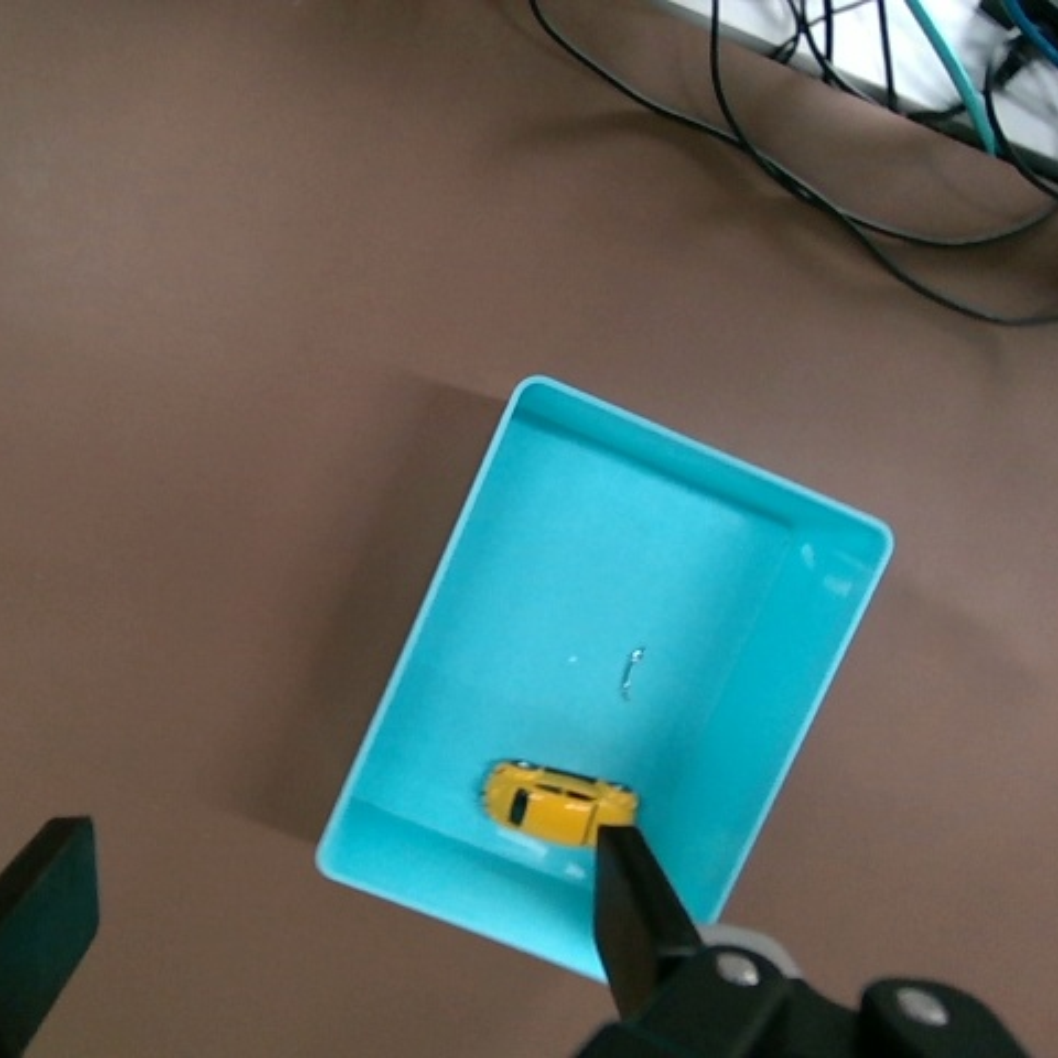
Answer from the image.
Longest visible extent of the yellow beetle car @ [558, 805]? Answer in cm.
10 centimetres
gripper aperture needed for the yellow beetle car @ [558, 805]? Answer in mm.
47 millimetres
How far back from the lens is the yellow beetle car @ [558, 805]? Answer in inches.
23 inches
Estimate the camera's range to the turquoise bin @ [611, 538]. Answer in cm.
59 centimetres
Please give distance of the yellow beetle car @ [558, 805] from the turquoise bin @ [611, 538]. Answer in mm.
185 millimetres
